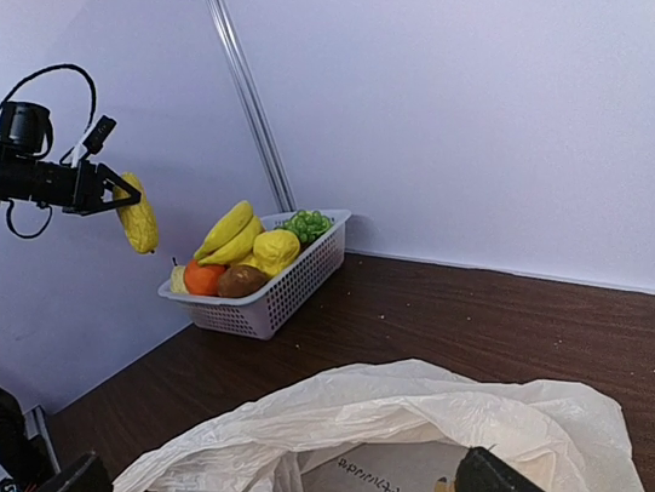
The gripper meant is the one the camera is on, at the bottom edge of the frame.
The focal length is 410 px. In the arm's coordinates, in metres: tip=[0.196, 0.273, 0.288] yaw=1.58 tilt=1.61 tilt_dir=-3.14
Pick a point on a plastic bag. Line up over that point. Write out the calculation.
Plastic bag: at (430, 408)
Spot straight below the gripper: below the image
Error right in the image ~ 0.062 m
Error up in the image ~ 0.139 m
Image right, in the arm's axes = (cos(yaw), sin(yaw)) = (cos(1.58), sin(1.58)) = (-0.009, 1.000)
Image up, in the arm's axes = (-sin(yaw), cos(yaw)) = (-1.000, -0.009)
Move = error right * image right + error up * image up = 0.062 * (-0.009, 1.000) + 0.139 * (-1.000, -0.009) = (-0.140, 0.061) m
Goal = tip + move = (0.196, 0.273) + (-0.140, 0.061) = (0.056, 0.334) m
Length of the move = sqrt((-0.140)**2 + 0.061**2) = 0.153 m
Lined up already (within 0.02 m)? 0.153 >= 0.02, so no
